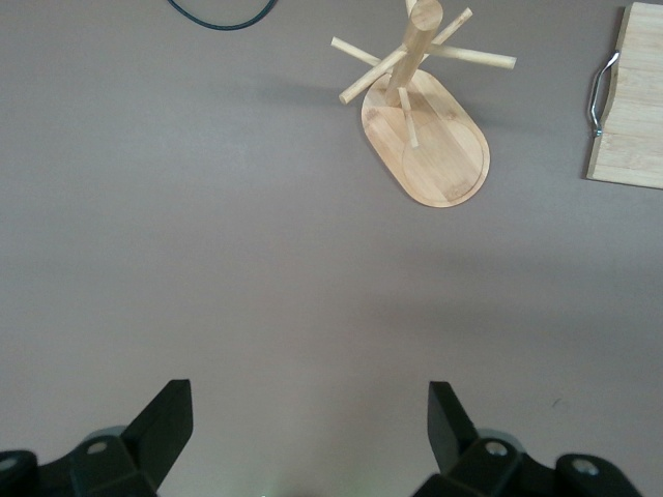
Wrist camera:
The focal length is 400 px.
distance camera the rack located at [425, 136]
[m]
0.589

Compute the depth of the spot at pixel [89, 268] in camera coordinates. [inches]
25.5

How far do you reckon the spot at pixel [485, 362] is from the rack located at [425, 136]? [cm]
37.0

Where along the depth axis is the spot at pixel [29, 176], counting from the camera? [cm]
62.8

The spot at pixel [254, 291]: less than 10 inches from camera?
no

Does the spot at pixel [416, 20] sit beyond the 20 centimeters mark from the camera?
yes

